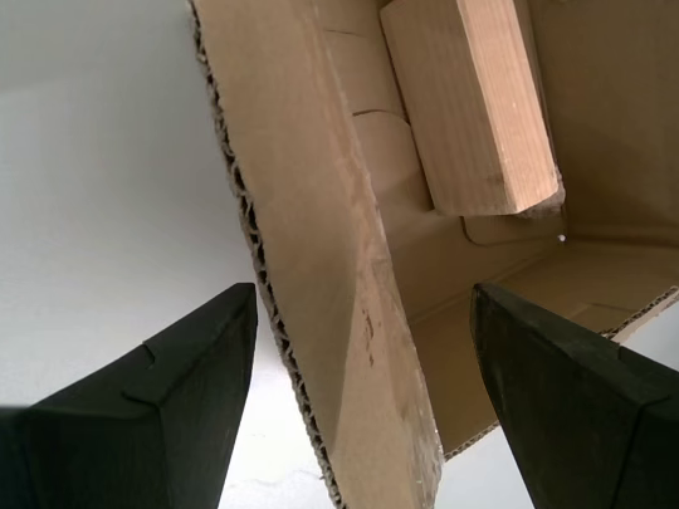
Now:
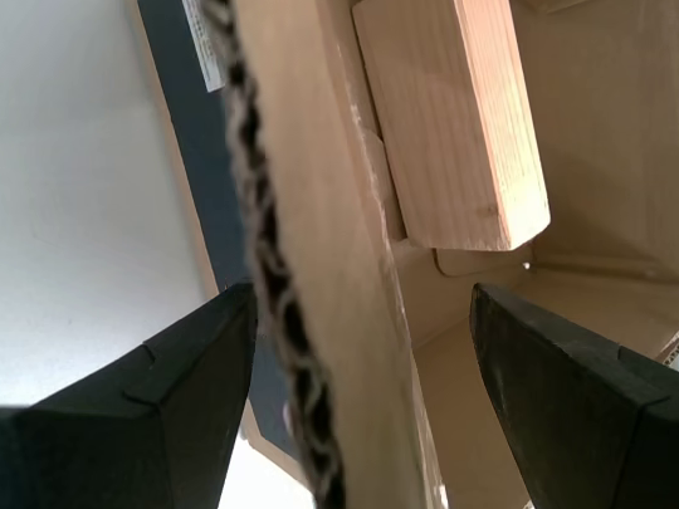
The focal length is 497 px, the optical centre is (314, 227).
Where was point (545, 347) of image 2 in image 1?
on the gripper
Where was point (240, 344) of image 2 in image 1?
on the gripper
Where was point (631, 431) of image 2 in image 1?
on the gripper
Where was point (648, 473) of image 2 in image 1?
on the gripper
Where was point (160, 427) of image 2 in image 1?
on the gripper
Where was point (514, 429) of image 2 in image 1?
on the gripper
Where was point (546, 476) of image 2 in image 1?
on the gripper
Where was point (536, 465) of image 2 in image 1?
on the gripper
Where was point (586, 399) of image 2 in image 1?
on the gripper
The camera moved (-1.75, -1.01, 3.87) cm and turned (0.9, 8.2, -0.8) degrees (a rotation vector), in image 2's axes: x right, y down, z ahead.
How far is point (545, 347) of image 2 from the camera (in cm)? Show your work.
Same point in image 1: it moves with the camera, so can't triangulate
Estimated depth ≈ 7.6 cm
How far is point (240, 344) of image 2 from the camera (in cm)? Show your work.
Same point in image 1: it moves with the camera, so can't triangulate
Estimated depth ≈ 9.0 cm
